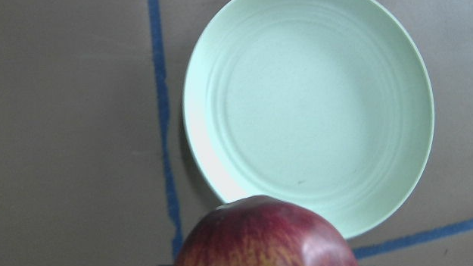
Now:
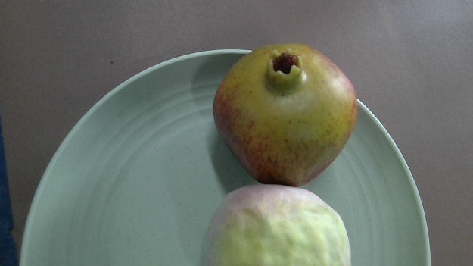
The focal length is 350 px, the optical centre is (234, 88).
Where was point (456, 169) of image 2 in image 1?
[458, 85]
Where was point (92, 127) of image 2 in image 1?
[228, 15]
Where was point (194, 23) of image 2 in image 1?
out of view
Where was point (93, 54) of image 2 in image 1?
out of view
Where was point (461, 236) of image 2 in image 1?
[455, 128]
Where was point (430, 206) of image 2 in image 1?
[436, 106]
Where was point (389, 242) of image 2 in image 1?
[407, 117]
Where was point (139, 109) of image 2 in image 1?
[254, 9]
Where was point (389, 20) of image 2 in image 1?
out of view
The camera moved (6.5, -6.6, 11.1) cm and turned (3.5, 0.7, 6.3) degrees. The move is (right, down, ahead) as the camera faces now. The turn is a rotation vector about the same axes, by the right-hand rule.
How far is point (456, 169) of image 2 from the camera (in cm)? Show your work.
In image 1: (458, 85)
Lens distortion: small
Corrected for the turn = (458, 85) rotated by (-3.5, -0.7, -6.3) degrees = (451, 82)
Shift in y = 82 - 169 = -87 px
Pixels from centre = 82 - 88 = -6 px
Depth = (focal length × move down - pixels from centre × move ahead) / shift = (350 × (-6.6) - (-6) × 11.1) / (-87) = (-2310 - (-66.6)) / (-87) = -2243.4 / (-87) = 25.8 cm
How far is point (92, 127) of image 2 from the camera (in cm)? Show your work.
In image 1: (228, 15)
Lens distortion: small
Corrected for the turn = (228, 15) rotated by (-3.5, -0.7, -6.3) degrees = (217, 38)
Shift in x = 217 - 92 = 125 px
Pixels from centre = 217 - 234 = -17 px
Depth = (focal length × move right - pixels from centre × move ahead) / shift = (350 × 6.5 - (-17) × 11.1) / 125 = (2275 - (-188.7)) / 125 = 2463.7 / 125 = 19.7 cm
